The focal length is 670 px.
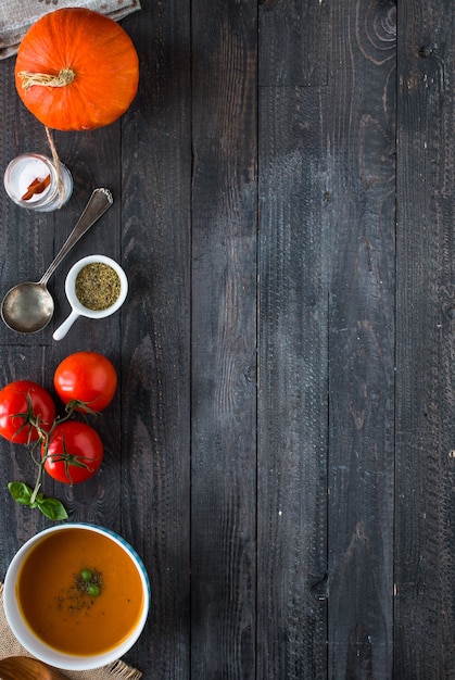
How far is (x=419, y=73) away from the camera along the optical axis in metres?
1.20

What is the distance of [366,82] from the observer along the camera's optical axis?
47.0 inches

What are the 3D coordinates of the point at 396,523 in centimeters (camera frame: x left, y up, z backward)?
(-30, -33, -121)

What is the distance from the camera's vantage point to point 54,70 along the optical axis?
103 centimetres

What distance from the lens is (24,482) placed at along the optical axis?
1207 mm

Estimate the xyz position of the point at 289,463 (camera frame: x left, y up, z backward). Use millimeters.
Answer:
(-111, -221, -1209)

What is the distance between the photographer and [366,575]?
121cm

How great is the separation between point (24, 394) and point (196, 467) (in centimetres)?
33

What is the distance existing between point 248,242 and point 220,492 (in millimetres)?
450

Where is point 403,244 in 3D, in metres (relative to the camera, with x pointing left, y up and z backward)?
(-0.31, 0.17, -1.20)

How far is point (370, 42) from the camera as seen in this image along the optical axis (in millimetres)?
1195

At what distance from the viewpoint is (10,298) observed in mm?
1185

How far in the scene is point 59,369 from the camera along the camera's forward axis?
1.13m

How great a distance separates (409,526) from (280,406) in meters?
0.32

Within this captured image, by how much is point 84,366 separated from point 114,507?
0.28 metres

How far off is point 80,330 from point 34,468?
26 centimetres

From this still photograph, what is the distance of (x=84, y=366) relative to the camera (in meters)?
1.11

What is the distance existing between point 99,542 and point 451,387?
0.67 m
